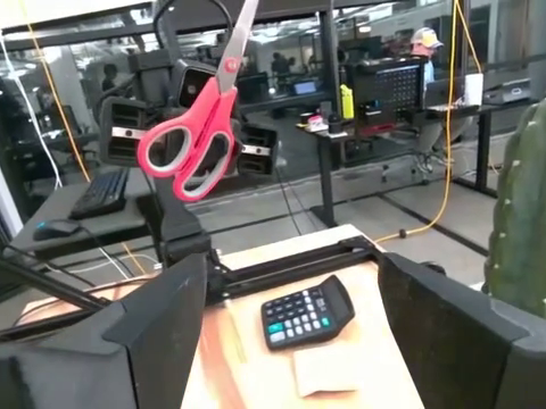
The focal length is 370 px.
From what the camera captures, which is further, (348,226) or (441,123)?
(441,123)

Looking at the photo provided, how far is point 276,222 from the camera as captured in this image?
3238 millimetres

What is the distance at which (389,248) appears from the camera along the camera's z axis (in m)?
2.580

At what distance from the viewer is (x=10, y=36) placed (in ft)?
9.767

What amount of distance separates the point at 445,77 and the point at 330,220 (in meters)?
1.374

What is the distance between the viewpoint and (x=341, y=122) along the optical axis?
8.720 ft

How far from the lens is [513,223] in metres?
0.333

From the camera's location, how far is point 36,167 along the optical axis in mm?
3344

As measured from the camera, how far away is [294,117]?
3690mm

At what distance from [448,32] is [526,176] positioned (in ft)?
13.402

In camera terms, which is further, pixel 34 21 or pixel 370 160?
pixel 370 160

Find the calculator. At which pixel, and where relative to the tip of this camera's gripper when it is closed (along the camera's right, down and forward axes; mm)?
(308, 309), offset (53, 158, 510)

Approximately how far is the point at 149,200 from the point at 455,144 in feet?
11.456

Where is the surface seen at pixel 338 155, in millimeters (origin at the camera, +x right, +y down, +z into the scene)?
(720, -546, 4079)

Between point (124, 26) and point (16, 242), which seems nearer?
point (16, 242)

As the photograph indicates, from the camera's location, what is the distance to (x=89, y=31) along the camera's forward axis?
312.9 centimetres

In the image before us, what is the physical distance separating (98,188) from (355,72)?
1.696 meters

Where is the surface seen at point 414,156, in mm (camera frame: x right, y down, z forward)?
(1517, -519, 3978)
